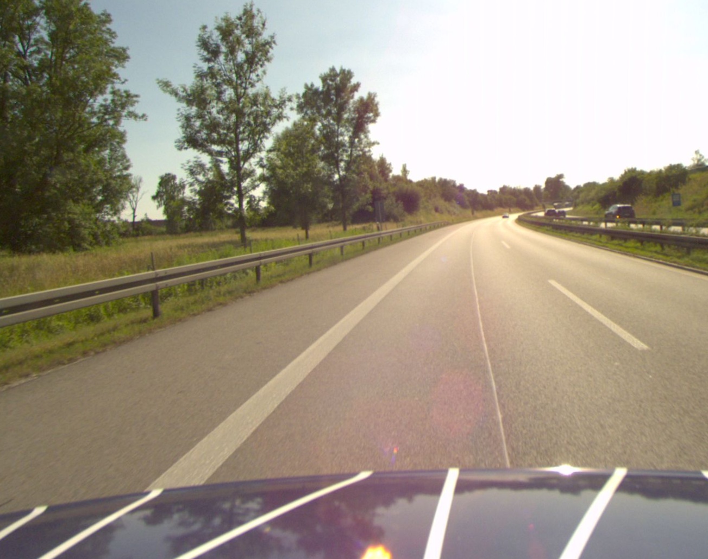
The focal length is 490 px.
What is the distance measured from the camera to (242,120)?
2499 centimetres

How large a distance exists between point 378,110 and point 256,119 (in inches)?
893

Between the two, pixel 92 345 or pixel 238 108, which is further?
pixel 238 108

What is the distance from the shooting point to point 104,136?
5362 centimetres

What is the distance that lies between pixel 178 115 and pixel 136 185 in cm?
3597

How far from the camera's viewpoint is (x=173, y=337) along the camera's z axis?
8.03m

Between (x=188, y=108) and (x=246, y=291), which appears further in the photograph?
(x=188, y=108)

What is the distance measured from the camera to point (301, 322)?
27.9ft

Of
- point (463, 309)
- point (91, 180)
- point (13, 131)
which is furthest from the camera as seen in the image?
point (91, 180)

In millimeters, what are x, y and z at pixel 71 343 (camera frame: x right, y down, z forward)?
(-4196, 911, 8897)

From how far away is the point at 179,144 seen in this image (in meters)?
25.4

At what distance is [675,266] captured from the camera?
12.3 metres

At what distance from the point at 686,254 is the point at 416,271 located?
8115mm

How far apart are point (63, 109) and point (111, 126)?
4871mm

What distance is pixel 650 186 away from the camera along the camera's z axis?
67822 mm

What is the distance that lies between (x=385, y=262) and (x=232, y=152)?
1223 cm

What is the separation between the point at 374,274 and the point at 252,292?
3699 millimetres

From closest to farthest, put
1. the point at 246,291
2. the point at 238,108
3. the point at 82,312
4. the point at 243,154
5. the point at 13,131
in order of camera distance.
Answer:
the point at 82,312, the point at 246,291, the point at 238,108, the point at 243,154, the point at 13,131

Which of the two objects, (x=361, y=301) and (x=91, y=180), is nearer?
(x=361, y=301)

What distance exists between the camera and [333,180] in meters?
43.8

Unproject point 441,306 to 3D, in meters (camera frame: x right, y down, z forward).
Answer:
(1.66, 0.49, 9.03)

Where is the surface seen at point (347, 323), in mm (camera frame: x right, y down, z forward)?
(-13, 671, 8168)

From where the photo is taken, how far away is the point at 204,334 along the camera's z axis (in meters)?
8.15
